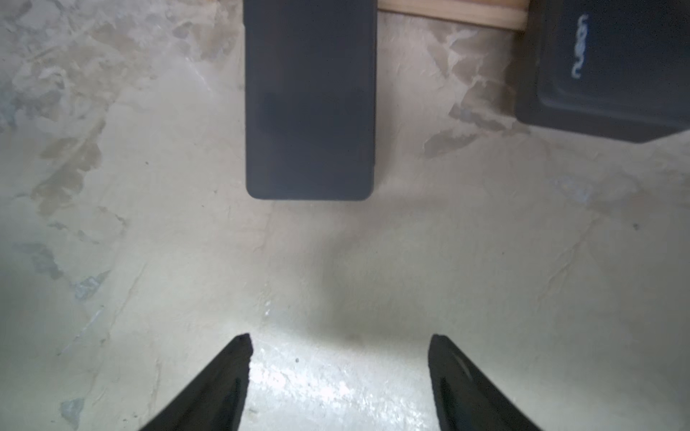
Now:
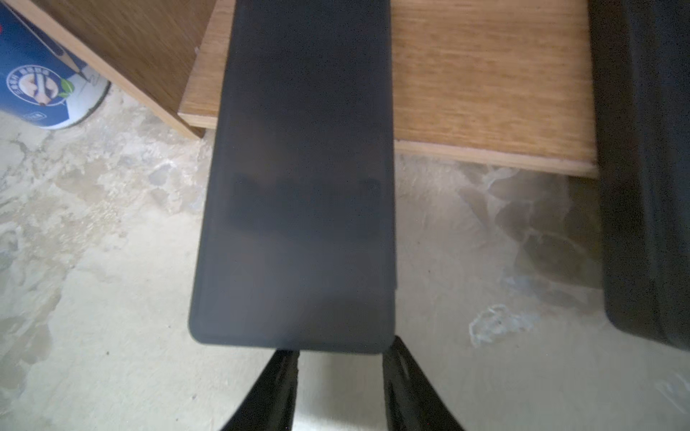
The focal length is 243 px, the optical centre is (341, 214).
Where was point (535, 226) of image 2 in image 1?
[482, 74]
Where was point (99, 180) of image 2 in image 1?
[129, 34]
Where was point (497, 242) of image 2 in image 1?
[451, 86]
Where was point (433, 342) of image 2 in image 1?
[395, 153]
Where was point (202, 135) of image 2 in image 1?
out of view
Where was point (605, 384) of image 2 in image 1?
[513, 180]
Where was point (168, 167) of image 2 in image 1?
[189, 24]
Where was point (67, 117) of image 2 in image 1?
out of view
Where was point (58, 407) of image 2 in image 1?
[111, 199]
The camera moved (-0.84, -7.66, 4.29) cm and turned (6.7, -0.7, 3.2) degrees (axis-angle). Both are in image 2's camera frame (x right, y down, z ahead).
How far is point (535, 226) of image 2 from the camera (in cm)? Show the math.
Match in image 1: (482, 74)
Lens distortion: small, but non-square pixels can throw off triangulation
Depth ≈ 12.2 cm
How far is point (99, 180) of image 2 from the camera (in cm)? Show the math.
Match in image 1: (129, 34)
Lens distortion: small, but non-square pixels can throw off triangulation
Depth ≈ 15.7 cm
